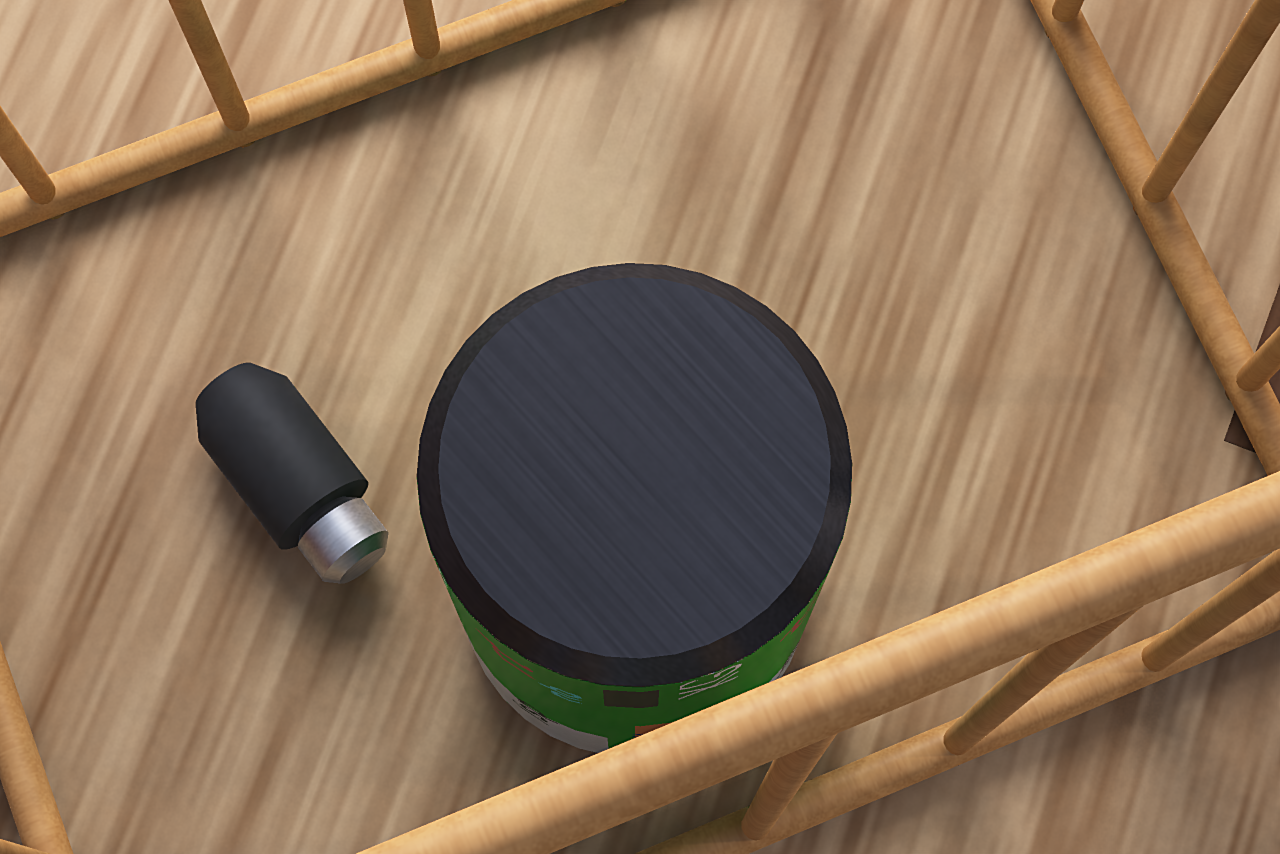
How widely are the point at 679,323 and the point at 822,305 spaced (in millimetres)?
122

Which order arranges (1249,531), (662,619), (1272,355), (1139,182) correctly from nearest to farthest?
(1249,531) < (662,619) < (1272,355) < (1139,182)

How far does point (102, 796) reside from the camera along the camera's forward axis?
0.47 metres

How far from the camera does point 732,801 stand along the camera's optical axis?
1.553ft

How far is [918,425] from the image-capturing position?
0.49 meters

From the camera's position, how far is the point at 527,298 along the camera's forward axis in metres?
0.39

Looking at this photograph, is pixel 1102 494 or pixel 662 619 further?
pixel 1102 494

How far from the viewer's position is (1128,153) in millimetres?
500

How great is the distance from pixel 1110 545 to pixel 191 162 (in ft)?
0.93

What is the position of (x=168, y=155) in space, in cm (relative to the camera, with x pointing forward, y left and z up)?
(50.0, 10.5, 6.0)

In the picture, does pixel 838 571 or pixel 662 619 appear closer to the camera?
pixel 662 619

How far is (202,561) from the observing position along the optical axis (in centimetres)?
48.6

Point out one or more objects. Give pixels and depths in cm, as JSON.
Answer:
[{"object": "plug", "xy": [290, 471], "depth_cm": 46.7}]

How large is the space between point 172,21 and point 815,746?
0.28 metres

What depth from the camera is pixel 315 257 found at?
0.50 metres

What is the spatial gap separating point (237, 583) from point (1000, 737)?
6.51 inches

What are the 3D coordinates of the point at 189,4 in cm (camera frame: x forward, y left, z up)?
(44.1, 8.8, 8.3)

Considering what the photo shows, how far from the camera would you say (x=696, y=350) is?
1.259ft
